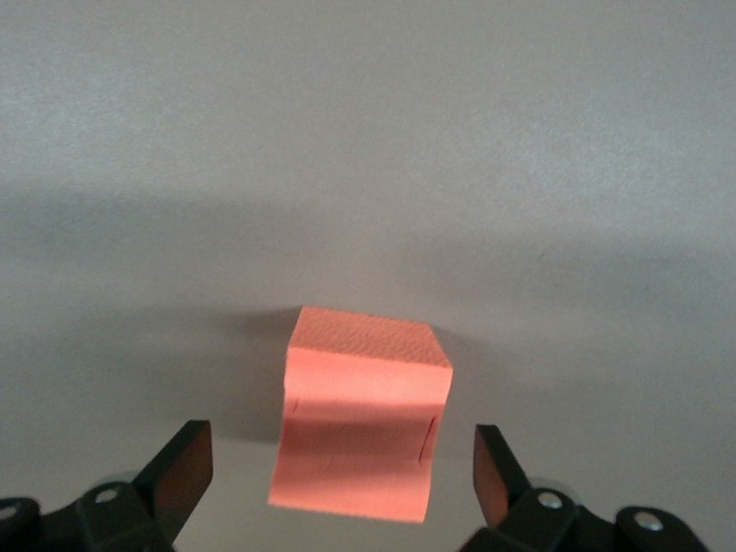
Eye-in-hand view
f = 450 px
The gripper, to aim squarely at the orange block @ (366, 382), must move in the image up.
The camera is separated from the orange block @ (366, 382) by 0.150 m.
